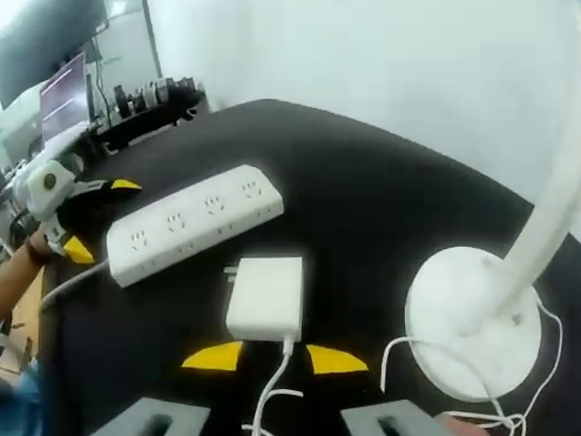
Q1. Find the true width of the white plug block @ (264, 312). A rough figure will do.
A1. The true width of the white plug block @ (264, 312) is 0.05 m.

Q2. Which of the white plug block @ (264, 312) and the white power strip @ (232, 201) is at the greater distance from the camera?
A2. Given the white plug block @ (264, 312) and the white power strip @ (232, 201), the farther one from the lens is the white power strip.

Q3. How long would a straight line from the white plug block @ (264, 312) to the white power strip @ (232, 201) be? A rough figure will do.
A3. The actual distance between the white plug block @ (264, 312) and the white power strip @ (232, 201) is close to 0.13 m.

